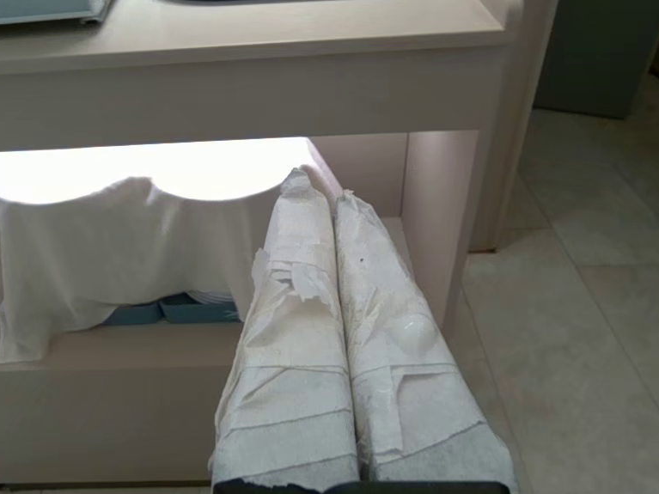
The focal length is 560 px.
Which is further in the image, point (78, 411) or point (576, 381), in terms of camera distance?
point (576, 381)

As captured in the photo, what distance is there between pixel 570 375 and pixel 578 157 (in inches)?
35.31

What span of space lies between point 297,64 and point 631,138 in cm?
184.2

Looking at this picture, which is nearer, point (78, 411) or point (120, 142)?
point (120, 142)

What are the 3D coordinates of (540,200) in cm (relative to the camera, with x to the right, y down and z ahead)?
(64.1, -14.3, 177.8)

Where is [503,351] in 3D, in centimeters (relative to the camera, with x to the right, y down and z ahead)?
(40.9, 24.9, 136.4)

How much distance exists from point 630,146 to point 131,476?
1.86 meters

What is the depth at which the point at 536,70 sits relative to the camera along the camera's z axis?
1.26 meters

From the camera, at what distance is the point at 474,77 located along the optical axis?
1.841ft

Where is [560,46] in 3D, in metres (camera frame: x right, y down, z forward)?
(0.795, -0.695, 2.007)

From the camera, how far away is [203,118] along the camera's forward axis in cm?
56.6

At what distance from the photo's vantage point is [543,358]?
1355mm

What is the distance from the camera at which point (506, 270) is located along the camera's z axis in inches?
61.47

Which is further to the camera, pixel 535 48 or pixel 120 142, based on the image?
pixel 535 48

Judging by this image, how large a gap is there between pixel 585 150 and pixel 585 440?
1.10m

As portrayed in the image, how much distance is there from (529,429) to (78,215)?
1001 millimetres

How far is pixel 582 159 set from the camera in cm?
193.1

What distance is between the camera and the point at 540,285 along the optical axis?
1.52 metres

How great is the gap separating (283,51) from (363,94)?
0.300 feet

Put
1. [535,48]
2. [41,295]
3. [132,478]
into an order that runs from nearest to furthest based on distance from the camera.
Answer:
[41,295] → [132,478] → [535,48]

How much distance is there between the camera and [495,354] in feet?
4.46

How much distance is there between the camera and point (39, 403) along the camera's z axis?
34.94 inches

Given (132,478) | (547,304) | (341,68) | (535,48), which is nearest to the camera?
(341,68)
